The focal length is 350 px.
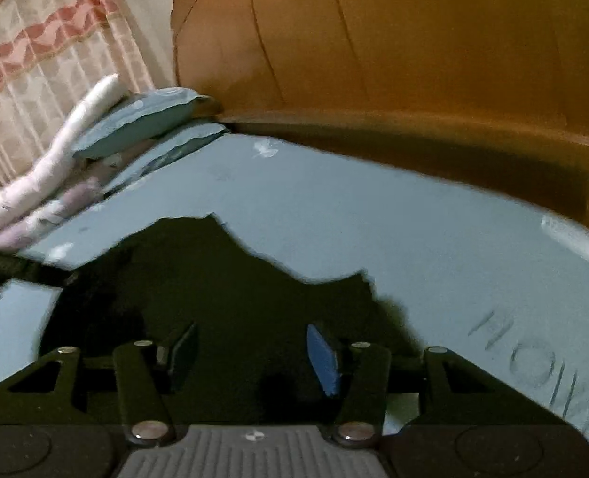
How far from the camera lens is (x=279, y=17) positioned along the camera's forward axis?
47.0 cm

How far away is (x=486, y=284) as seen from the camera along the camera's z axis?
192 millimetres

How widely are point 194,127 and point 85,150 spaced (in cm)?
33.0

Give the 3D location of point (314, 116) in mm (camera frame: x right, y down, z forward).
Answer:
(31, -175, 483)

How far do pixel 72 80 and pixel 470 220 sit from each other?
2.451m

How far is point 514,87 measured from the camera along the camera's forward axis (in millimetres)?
204

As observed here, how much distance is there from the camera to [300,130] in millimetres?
565

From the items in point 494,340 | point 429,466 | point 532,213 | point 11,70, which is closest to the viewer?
point 429,466

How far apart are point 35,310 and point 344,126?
0.513m

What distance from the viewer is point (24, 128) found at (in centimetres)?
174.5

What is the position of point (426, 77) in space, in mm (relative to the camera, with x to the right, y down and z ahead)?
(124, -148, 284)

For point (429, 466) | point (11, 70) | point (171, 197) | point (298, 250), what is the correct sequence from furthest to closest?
point (11, 70)
point (171, 197)
point (298, 250)
point (429, 466)

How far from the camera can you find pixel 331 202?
36.1cm

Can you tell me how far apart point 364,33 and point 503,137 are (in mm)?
199

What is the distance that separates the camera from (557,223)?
20.4cm

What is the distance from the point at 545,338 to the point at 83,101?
3.638ft

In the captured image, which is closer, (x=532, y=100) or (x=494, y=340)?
(x=494, y=340)

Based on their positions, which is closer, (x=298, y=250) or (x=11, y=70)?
(x=298, y=250)

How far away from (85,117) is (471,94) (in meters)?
0.964

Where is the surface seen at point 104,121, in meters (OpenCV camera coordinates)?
(-0.532, -0.341, 0.855)

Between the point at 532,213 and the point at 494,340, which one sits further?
the point at 532,213

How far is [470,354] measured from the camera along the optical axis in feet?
0.519

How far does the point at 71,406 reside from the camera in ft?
0.176
